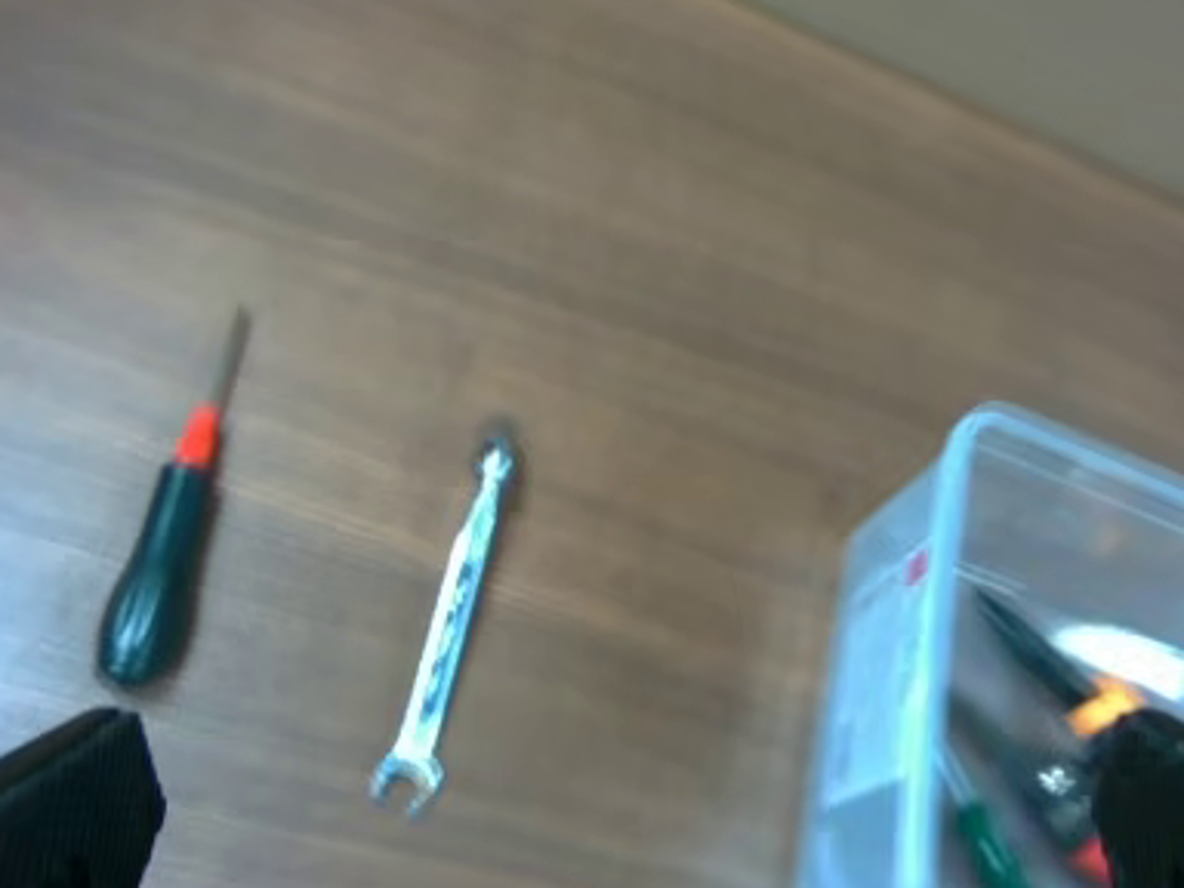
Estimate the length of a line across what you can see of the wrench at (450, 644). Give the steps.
Physical size: about 12.7 cm
Opposite edges: (407, 779), (514, 451)
Size in the image = sqrt((514 - 407)^2 + (779 - 451)^2) = 345 px
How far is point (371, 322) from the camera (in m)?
0.408
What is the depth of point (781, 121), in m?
0.539
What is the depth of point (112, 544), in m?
0.338
